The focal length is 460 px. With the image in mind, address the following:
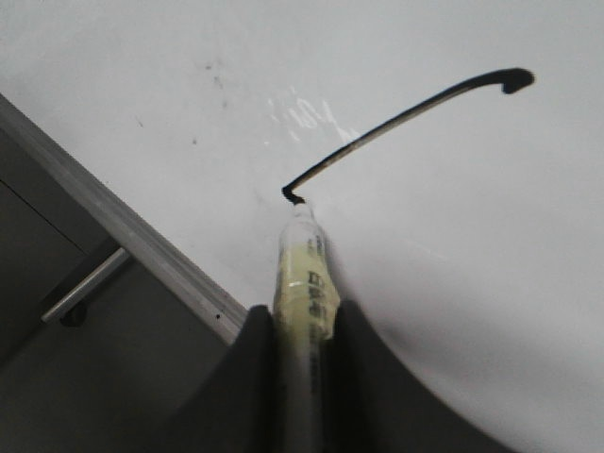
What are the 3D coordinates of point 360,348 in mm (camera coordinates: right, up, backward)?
(11, -26, -91)

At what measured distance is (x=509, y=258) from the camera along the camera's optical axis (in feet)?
0.469

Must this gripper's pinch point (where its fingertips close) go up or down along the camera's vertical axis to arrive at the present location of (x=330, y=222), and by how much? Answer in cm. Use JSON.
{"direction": "up", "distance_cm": 3.0}

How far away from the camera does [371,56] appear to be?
163mm

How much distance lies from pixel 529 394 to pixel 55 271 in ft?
4.023

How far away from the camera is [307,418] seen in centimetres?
9.0

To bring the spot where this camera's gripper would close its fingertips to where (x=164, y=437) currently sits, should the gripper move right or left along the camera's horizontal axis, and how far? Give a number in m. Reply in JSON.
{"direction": "left", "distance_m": 0.020}

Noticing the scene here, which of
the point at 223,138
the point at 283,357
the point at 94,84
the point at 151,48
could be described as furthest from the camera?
the point at 94,84

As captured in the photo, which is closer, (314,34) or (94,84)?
(314,34)

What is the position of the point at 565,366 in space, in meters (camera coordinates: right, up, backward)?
(0.076, -0.044, -0.137)

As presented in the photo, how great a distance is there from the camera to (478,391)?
152mm

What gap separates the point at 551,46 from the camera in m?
0.132

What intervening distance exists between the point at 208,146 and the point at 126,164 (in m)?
0.060

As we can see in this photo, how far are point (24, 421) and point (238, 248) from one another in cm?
123.3

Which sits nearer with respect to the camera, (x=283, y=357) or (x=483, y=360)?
(x=283, y=357)

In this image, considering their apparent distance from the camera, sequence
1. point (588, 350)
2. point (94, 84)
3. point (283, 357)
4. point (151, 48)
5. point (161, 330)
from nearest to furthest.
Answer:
point (283, 357) < point (588, 350) < point (151, 48) < point (94, 84) < point (161, 330)

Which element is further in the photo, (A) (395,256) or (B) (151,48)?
(B) (151,48)

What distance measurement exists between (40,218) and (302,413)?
111.1cm

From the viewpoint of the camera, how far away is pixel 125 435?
3.513 ft

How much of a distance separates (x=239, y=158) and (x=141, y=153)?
0.217ft

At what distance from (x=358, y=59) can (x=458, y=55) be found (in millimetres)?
35

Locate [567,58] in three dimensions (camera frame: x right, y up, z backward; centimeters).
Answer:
(7.3, 4.4, -13.0)

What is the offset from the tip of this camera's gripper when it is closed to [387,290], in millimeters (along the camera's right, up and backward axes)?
(29, 5, -49)

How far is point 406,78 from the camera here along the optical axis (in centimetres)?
15.6

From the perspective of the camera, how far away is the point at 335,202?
0.175m

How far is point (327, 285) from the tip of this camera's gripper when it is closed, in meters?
0.020

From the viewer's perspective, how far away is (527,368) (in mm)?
143
